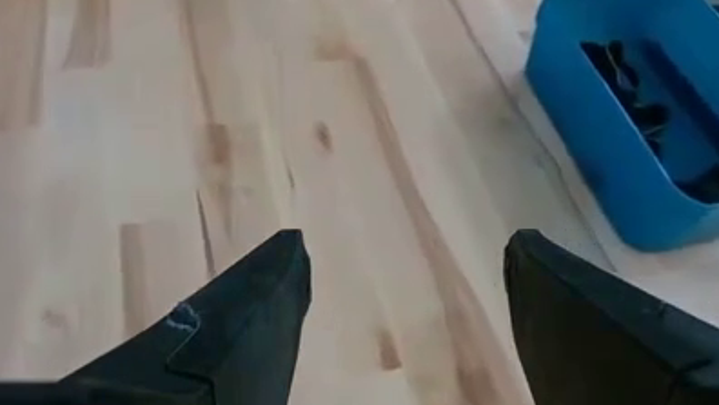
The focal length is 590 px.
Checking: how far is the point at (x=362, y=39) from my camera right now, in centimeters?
approximately 43.8 cm

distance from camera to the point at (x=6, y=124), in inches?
approximately 14.0 in

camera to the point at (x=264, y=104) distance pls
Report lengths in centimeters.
approximately 39.0 cm

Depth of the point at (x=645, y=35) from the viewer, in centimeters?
approximately 45.1 cm

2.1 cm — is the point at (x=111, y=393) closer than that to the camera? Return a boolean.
false

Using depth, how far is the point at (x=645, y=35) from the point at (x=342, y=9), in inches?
approximately 9.4 in

